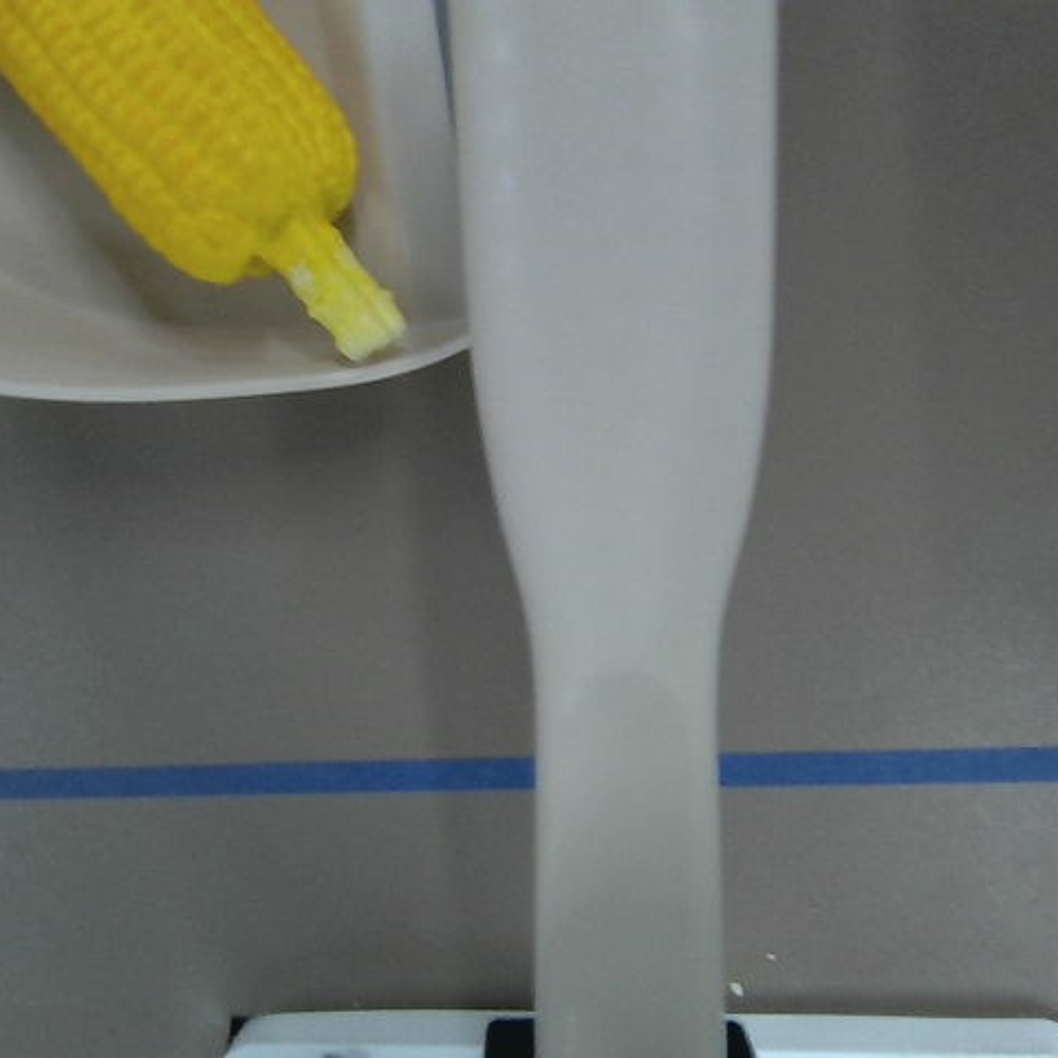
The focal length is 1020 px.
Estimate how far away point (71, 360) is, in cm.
24.4
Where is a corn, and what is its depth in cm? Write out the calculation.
Location: (186, 104)
Opposite edges: (119, 213), (301, 60)
Apparent size = sqrt((301 - 119)**2 + (213 - 60)**2) = 238 px
Real size ~ 5.0 cm
Depth = focal length * real size / apparent size = 1020 * 5.0 / 238 = 21.4 cm
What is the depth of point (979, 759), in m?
0.27
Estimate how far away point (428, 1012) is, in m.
0.31
